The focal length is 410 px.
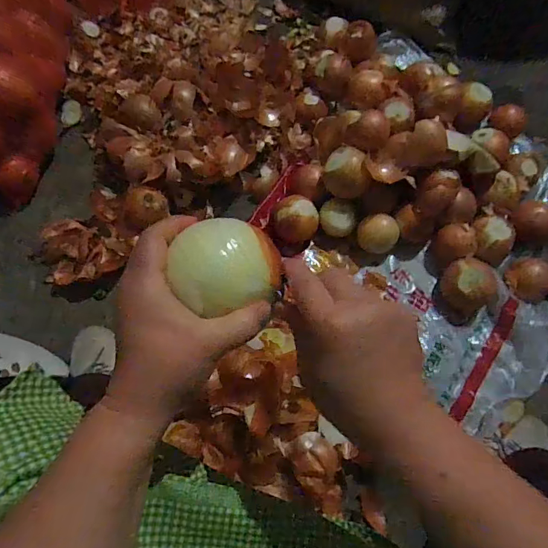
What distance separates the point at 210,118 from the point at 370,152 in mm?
369

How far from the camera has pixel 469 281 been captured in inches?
31.64

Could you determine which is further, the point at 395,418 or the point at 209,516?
the point at 209,516

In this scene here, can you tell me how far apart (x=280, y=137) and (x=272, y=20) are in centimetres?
41.6

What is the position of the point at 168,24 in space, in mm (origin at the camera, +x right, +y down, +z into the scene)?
(-282, -665, 1088)

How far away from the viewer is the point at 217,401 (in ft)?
2.23

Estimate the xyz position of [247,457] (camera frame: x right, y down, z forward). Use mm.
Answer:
(-45, 310, 691)

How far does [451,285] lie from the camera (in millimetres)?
854

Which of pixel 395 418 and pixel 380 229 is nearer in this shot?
pixel 395 418

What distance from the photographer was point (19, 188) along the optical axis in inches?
33.76

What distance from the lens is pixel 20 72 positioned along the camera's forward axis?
0.84 meters

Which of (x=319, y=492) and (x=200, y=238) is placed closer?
(x=200, y=238)

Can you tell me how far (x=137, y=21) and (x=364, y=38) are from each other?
593mm

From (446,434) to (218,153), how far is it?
756 millimetres

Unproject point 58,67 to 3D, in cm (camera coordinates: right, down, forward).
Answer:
(-49.9, -47.8, 94.9)

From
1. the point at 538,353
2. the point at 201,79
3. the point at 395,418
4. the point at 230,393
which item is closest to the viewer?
the point at 395,418

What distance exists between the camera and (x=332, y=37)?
99.2 centimetres

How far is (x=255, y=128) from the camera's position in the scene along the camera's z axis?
939 mm

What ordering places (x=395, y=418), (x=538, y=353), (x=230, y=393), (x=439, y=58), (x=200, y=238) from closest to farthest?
(x=395, y=418), (x=200, y=238), (x=230, y=393), (x=538, y=353), (x=439, y=58)

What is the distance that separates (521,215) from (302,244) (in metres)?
0.49

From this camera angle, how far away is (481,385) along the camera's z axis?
2.670 ft

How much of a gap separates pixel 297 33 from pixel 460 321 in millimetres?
855

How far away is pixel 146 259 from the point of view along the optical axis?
28.1 cm
